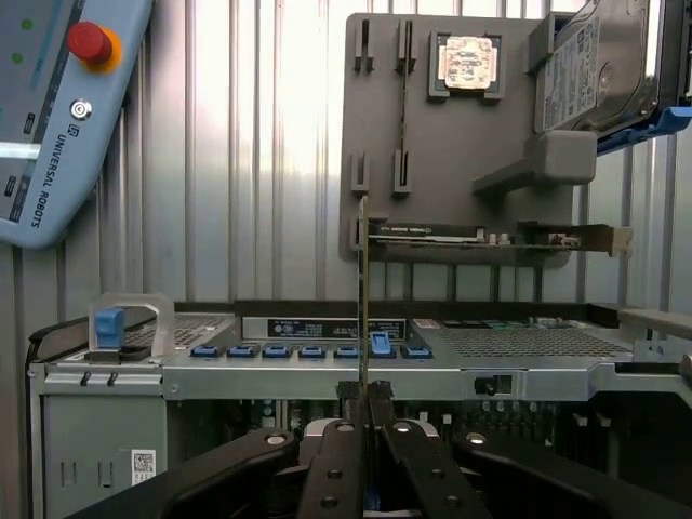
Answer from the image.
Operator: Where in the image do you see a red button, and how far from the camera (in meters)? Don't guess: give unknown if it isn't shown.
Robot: (89, 42), 0.32 m
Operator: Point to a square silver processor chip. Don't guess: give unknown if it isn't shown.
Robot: (468, 60)
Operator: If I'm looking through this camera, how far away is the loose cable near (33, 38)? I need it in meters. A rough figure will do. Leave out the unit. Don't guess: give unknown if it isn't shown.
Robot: unknown
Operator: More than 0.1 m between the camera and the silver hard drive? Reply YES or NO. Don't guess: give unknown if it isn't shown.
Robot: YES
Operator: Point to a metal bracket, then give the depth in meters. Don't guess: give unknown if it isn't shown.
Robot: (599, 239), 0.28 m
